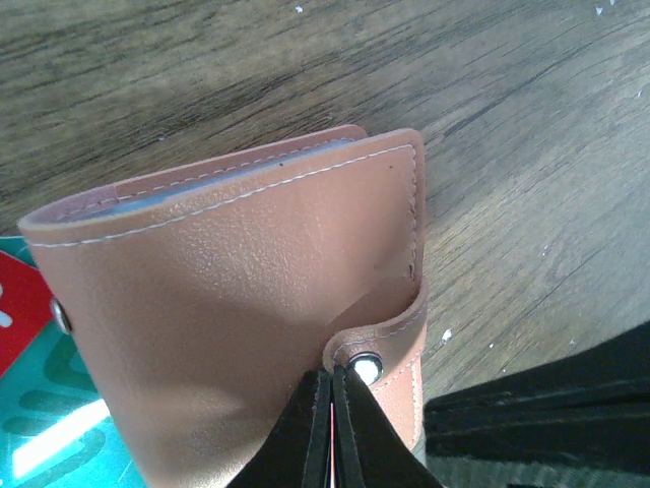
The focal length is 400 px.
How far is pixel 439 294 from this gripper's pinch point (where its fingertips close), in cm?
6.3

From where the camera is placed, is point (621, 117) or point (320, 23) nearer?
point (320, 23)

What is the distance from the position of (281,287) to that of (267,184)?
0.02 meters

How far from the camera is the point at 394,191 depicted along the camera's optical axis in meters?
0.09

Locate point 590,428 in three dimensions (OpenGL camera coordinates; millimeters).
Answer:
(43, -30, -64)

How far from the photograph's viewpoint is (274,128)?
89 mm

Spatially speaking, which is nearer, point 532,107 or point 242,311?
point 242,311

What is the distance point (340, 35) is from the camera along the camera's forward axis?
0.09 meters

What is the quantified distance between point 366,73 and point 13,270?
0.274 feet

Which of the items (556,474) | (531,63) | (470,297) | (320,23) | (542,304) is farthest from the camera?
(542,304)

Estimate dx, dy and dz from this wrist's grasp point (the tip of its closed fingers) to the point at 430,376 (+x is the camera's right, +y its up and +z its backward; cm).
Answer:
(3.9, -1.6, -6.0)

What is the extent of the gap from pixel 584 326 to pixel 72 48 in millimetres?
262

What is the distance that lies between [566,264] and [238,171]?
171 mm

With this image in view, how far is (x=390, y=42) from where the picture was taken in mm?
97

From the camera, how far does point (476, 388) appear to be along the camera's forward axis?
8.1cm

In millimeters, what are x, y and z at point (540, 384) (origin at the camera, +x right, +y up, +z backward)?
(40, -26, -74)

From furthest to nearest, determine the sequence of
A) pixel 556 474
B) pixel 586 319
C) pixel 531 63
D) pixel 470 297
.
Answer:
pixel 586 319 > pixel 470 297 > pixel 531 63 > pixel 556 474

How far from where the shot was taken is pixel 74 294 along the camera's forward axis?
0.06m

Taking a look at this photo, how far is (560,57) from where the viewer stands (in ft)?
0.45

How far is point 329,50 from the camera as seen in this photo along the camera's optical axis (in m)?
0.09

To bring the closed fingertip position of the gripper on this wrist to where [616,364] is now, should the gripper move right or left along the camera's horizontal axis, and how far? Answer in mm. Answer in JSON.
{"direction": "right", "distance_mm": 50}

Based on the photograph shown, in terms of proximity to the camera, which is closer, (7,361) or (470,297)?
(7,361)

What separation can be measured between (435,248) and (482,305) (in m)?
0.04

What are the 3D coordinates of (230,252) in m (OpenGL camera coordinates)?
(-0.018, -0.001, -0.071)

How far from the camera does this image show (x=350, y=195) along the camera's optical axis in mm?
83

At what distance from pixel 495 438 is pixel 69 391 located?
0.269ft

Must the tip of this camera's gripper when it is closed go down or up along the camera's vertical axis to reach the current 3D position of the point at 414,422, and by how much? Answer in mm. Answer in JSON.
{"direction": "down", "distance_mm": 19}
